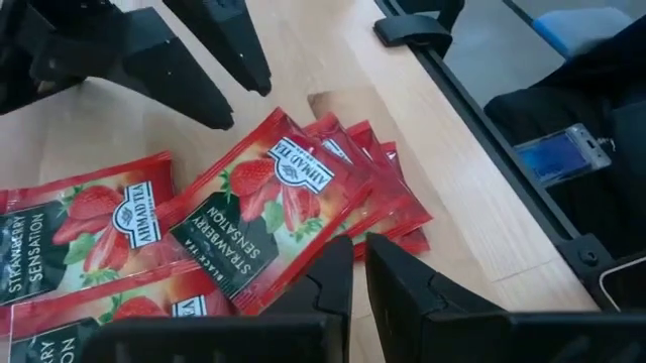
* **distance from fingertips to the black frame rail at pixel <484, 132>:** 5.6 inches
